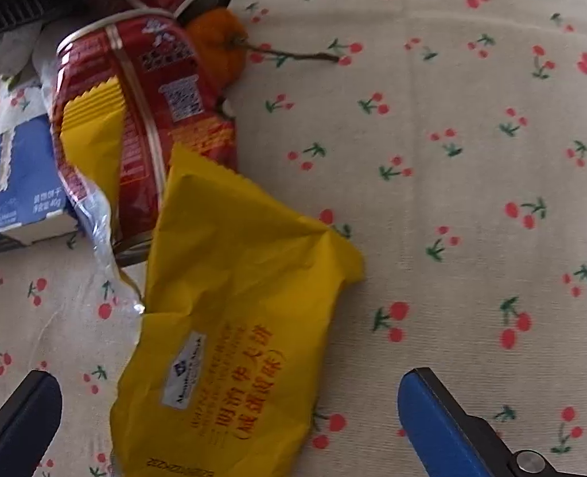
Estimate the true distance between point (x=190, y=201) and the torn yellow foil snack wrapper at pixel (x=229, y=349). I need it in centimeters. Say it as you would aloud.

Four centimetres

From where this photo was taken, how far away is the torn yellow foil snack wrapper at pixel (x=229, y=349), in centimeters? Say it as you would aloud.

Eleven centimetres

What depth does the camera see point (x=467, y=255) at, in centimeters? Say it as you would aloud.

Fourteen centimetres

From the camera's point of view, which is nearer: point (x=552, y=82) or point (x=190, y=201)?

Point (x=190, y=201)

